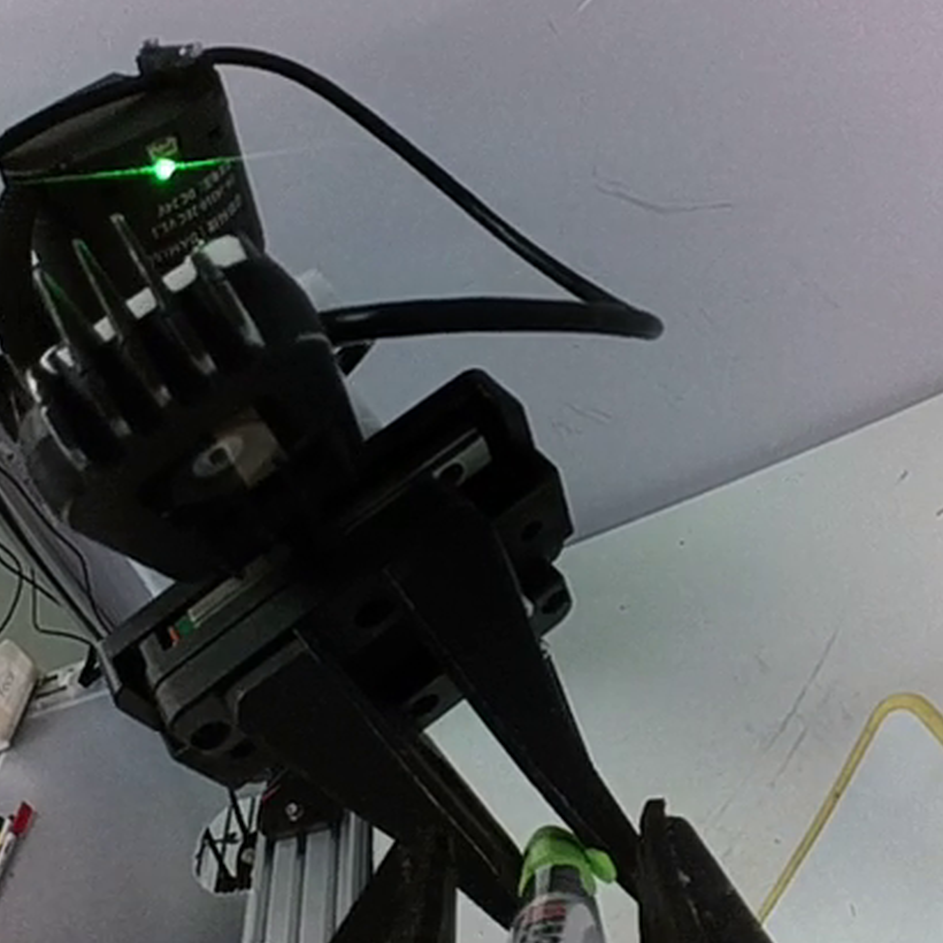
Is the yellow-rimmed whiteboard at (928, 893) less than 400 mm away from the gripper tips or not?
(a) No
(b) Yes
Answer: (b)
